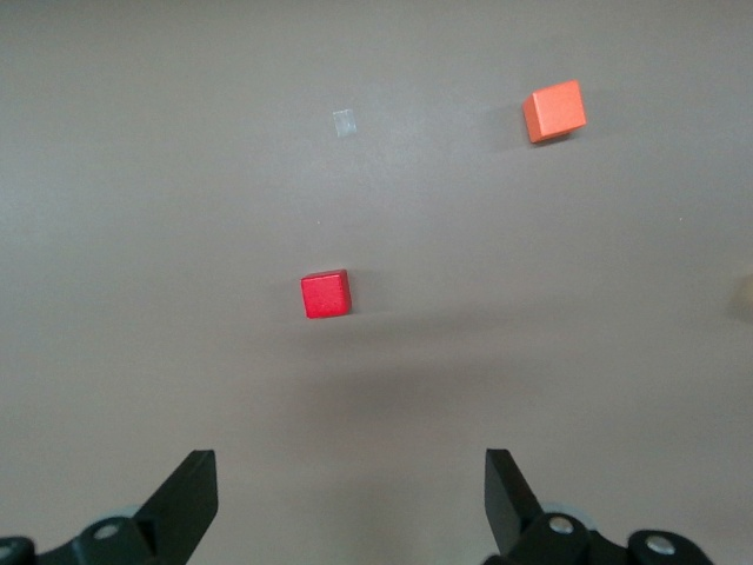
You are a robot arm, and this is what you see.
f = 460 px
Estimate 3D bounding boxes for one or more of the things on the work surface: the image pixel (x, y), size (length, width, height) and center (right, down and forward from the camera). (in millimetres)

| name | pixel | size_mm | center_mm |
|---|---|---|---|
| orange cube | [558, 110] | [60, 53, 42] | [201, -193, 523] |

